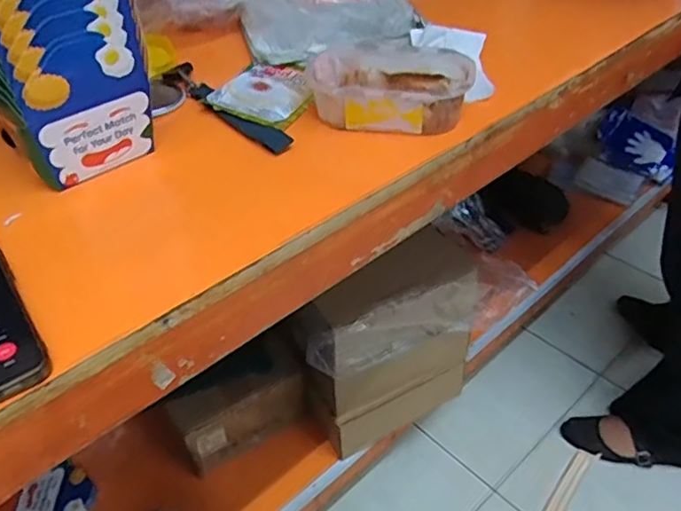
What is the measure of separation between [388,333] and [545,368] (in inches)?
25.70

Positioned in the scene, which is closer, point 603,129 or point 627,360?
point 627,360

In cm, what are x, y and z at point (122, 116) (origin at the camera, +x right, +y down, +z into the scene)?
(-17.5, -11.2, 49.2)

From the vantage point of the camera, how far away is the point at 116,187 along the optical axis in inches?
21.19

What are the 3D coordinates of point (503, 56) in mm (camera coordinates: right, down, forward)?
(310, -379, 1154)

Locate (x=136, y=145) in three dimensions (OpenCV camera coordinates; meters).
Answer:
(-0.172, -0.093, 0.513)

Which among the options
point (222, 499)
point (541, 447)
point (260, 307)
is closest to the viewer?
point (260, 307)

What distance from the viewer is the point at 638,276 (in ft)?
5.15

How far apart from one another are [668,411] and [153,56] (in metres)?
1.09

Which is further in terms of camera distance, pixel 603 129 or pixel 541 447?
pixel 603 129

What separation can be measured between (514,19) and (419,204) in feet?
2.25

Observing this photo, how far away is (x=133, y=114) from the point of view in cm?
49.8

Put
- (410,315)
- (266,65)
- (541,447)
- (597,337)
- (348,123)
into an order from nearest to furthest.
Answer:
(348,123), (266,65), (410,315), (541,447), (597,337)

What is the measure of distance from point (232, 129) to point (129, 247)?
139 millimetres

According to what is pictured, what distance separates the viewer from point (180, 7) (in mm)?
680

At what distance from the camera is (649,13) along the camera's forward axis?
0.88 meters

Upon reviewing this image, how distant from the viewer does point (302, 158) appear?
0.54 metres

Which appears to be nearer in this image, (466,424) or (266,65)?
(266,65)

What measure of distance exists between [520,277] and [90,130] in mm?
713

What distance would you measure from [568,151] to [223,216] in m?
1.28

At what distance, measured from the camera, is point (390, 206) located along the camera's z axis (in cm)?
50.8

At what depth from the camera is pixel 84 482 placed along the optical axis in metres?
1.01

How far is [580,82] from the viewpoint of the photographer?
2.082 ft
